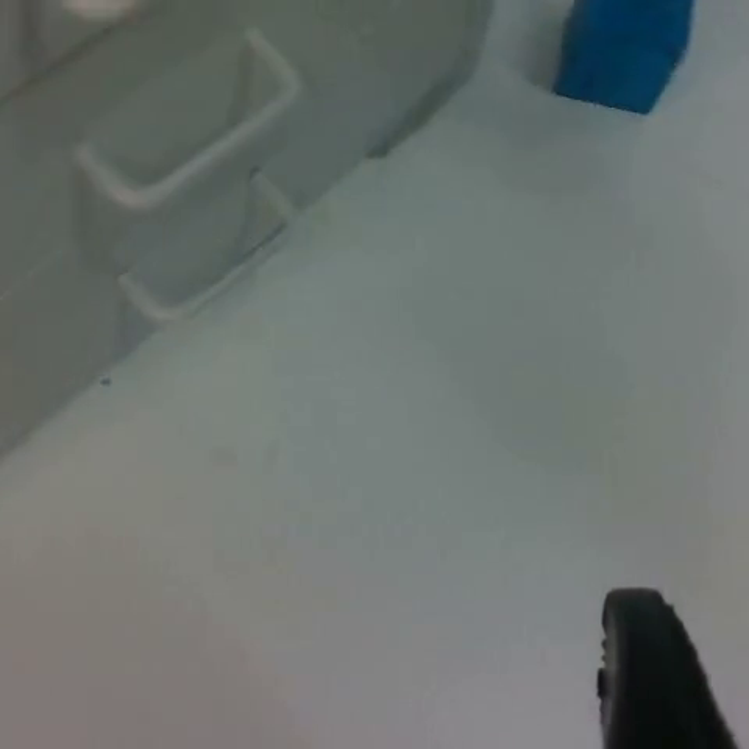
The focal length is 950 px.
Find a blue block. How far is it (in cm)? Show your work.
Pixel: (624, 46)
Edges: (565, 38), (680, 59)
Span in pixels = sqrt((680 - 565)^2 + (59 - 38)^2) = 117 px
Actual span ≈ 5.3 cm
Distance = focal length * actual span / span in pixels = 950 * 5.3 / 117 = 43.0 cm
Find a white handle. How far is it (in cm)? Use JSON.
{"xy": [139, 198], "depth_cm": 32.1}
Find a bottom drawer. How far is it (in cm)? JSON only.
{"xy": [35, 347], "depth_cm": 34.2}
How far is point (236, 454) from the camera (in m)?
0.385
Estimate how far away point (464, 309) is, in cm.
41.8
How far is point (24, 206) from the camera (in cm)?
28.3
